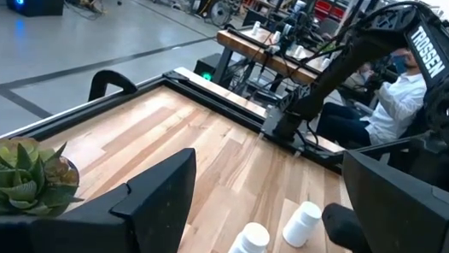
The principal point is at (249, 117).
Give the bottle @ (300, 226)'s location relative to the fingertip point as (x, y, z) in cm; axes follow the camera with x right, y down, z forward.
Answer: (7.5, 16.0, 34.1)
Relative to the gripper's fingertips, what are the x, y and z of the plant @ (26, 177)? Camera axes x right, y down, z forward; units cm.
Answer: (-23.0, 4.1, 16.0)
